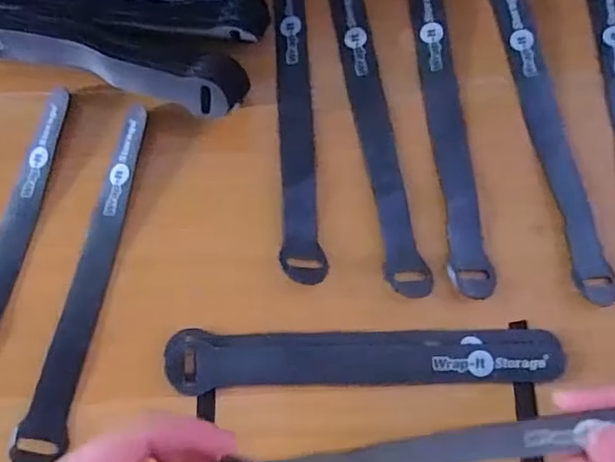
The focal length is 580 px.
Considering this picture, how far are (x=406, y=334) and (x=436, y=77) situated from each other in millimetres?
156

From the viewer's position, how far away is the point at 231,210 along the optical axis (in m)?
0.330

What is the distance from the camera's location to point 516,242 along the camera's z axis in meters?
0.321

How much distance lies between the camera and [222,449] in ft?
0.799

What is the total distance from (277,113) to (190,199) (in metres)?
0.073

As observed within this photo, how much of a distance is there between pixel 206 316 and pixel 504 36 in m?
0.248

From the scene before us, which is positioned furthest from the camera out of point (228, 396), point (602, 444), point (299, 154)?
point (299, 154)

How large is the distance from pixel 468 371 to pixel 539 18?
0.225m

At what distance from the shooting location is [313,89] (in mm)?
350

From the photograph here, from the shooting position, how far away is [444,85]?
35.1 centimetres

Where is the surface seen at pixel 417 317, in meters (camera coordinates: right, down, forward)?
(0.057, 0.045, 0.307)

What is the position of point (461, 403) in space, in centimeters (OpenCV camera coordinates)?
(8.1, 9.0, 30.9)

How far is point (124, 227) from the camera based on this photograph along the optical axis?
32.3 cm

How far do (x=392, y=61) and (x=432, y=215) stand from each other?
10.2cm

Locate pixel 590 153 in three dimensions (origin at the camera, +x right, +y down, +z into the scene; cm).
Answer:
(16.2, -4.5, 34.1)

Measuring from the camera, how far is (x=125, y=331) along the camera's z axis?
309mm

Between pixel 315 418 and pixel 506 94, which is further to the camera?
pixel 506 94

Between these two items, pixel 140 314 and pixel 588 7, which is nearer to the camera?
pixel 140 314

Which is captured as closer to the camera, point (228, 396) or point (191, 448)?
point (191, 448)

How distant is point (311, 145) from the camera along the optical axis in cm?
33.9

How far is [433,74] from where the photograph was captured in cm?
35.3

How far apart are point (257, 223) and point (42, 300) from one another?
126 millimetres

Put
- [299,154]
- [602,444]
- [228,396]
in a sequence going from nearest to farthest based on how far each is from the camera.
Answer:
[602,444] < [228,396] < [299,154]
